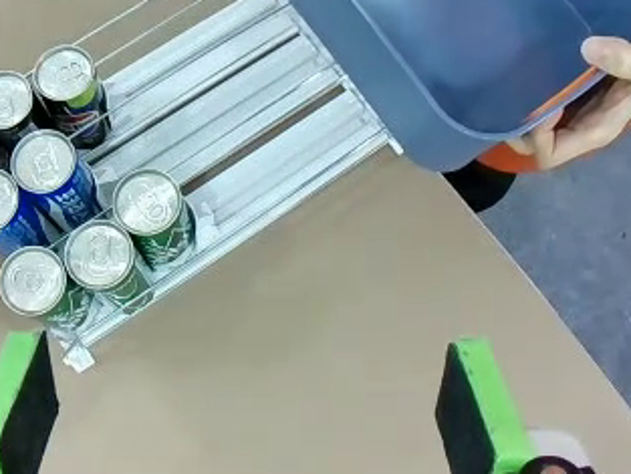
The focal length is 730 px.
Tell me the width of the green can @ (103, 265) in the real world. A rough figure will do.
about 2 inches
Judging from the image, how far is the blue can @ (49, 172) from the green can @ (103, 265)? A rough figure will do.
about 3 inches
